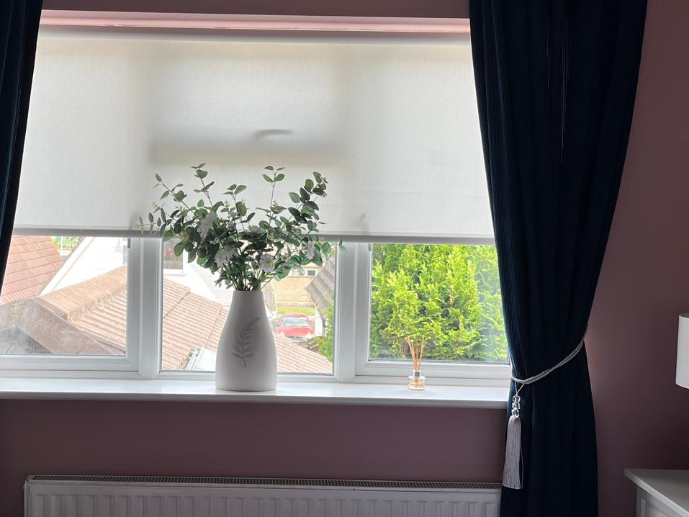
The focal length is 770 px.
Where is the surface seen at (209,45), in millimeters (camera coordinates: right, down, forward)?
(-494, -775, 2773)

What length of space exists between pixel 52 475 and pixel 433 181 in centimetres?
173

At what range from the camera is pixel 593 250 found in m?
2.71

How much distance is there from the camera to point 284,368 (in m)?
2.97

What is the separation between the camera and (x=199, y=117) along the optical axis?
9.14 feet

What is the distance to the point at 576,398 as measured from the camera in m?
2.73

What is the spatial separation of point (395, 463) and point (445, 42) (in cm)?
153

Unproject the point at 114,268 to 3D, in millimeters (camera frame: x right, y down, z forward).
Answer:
(-897, 38, 2919)

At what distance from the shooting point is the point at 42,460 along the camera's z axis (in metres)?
2.65

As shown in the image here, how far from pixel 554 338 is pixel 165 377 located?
143 cm

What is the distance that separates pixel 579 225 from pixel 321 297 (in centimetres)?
96

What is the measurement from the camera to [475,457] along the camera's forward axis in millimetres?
2816

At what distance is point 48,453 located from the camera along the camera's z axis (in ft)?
8.70

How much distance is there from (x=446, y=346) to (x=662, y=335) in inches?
29.5

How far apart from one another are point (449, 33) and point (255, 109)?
749 mm

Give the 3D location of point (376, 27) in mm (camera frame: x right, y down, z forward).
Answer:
(109, -833, 2819)

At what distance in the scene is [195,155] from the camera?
9.15 ft

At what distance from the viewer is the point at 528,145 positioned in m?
2.65
